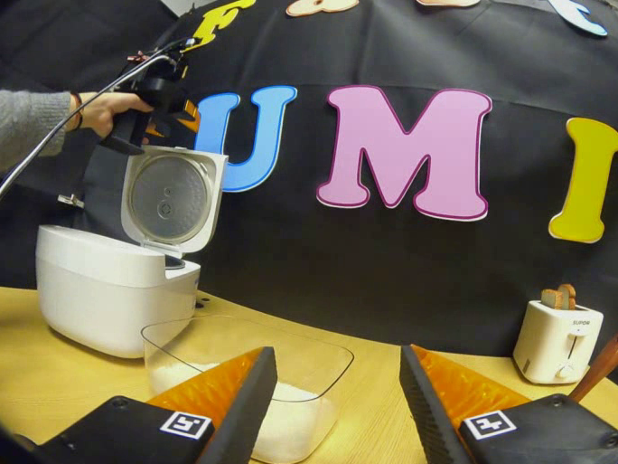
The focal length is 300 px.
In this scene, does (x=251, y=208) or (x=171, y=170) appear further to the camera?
(x=251, y=208)

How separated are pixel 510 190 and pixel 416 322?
0.376 m

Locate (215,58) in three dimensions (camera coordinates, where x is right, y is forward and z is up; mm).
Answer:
(-312, 734, 616)

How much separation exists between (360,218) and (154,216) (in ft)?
1.449

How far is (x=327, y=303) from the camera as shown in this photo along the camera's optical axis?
657 mm

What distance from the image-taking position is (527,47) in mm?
408

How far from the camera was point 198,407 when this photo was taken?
0.284 ft

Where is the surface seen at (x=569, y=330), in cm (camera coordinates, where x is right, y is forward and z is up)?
(40.9, 29.7, -18.6)

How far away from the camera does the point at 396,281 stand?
0.588 metres

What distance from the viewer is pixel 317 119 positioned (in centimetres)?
60.9

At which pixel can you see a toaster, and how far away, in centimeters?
(557, 340), 30.9 centimeters

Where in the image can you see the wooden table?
[23, 379]

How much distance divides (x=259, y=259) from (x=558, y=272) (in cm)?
69.8

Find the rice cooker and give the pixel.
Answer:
[113, 294]

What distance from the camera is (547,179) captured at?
1.405 ft

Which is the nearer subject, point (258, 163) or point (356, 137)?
point (356, 137)

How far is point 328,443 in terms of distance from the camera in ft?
0.799

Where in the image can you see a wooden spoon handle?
[606, 361]

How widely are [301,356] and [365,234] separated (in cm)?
30.6

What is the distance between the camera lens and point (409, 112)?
20.86 inches
